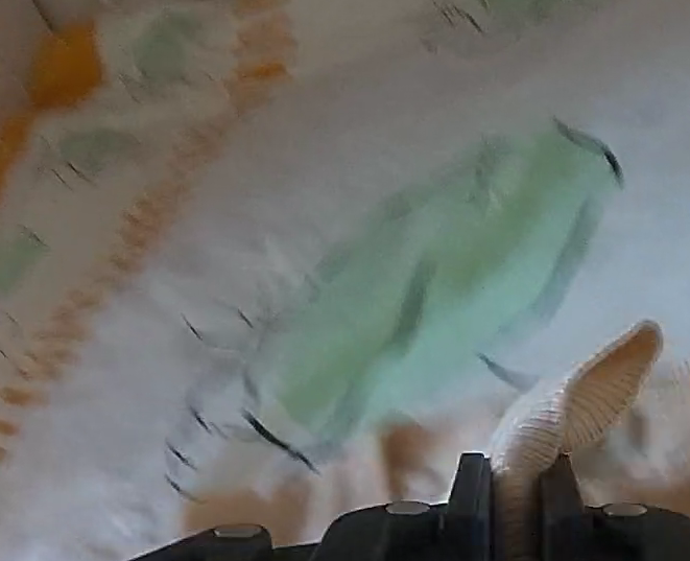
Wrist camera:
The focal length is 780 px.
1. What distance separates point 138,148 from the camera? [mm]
996 mm
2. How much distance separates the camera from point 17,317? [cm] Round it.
78 cm
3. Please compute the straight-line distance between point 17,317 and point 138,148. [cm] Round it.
31 cm
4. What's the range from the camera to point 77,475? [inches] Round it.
19 in
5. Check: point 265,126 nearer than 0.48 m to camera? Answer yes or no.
No
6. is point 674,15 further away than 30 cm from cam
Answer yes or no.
Yes
